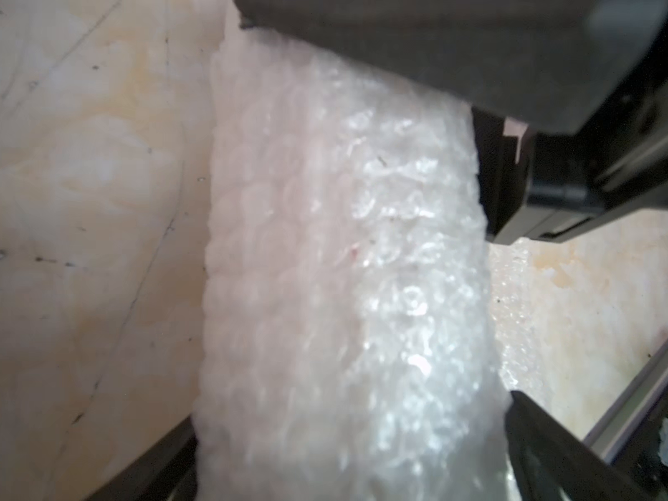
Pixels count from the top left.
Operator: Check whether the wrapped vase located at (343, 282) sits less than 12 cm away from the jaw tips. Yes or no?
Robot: Yes
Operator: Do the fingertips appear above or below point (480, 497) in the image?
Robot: Above
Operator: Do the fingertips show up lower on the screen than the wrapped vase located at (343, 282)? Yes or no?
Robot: Yes
